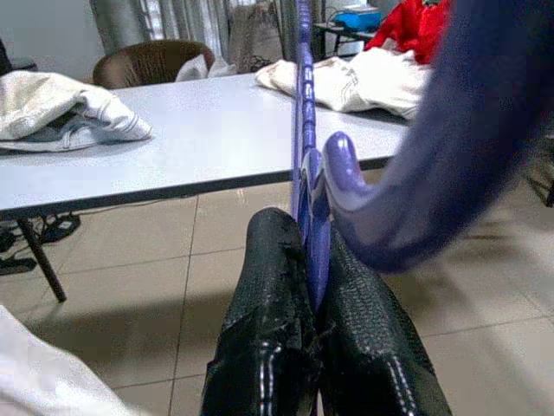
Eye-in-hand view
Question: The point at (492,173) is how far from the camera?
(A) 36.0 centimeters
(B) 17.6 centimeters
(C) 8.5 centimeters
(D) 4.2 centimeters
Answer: (D)

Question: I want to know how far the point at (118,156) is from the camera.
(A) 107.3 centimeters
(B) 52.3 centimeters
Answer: (B)

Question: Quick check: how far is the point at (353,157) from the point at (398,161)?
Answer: 1.3 centimeters

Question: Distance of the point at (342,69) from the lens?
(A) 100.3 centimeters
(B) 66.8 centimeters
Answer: (B)

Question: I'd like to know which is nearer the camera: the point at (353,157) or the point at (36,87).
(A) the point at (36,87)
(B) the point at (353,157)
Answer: (B)

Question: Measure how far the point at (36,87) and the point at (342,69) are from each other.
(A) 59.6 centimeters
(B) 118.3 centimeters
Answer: (A)

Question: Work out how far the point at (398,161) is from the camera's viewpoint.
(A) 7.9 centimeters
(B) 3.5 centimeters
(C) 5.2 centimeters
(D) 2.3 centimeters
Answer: (C)

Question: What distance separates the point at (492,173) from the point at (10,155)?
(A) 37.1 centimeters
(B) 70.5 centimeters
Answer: (B)

